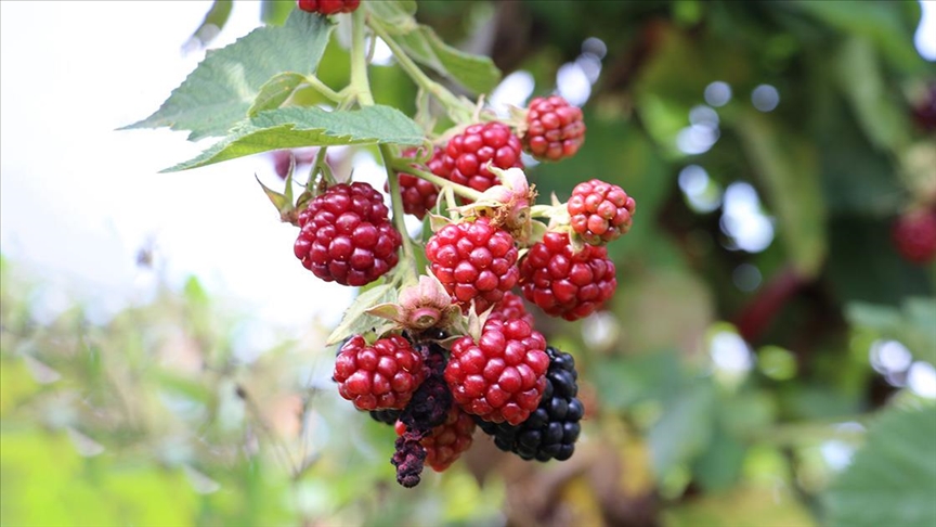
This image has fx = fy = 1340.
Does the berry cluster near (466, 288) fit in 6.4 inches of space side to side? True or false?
True
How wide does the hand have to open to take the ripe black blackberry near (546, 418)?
To grasp the ripe black blackberry near (546, 418), the gripper must open about 0.8 inches.
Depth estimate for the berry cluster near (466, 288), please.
From the viewpoint of this photo, the berry cluster near (466, 288) is 9.3 inches away.
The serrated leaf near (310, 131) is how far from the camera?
From where the picture was taken, the serrated leaf near (310, 131) is about 8.9 inches away.
